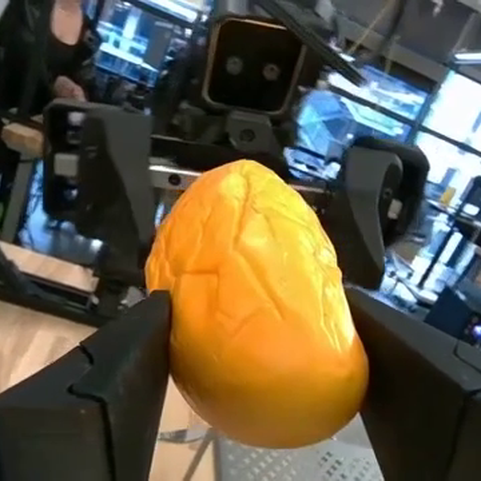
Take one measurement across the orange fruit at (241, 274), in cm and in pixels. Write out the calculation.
True span ≈ 7.1 cm
Endpoints: (210, 171), (294, 447)
Span in pixels = √((294 - 210)² + (447 - 171)²) = 288 px
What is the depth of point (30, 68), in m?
1.61
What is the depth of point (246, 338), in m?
0.09
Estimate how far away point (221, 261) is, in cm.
9.9
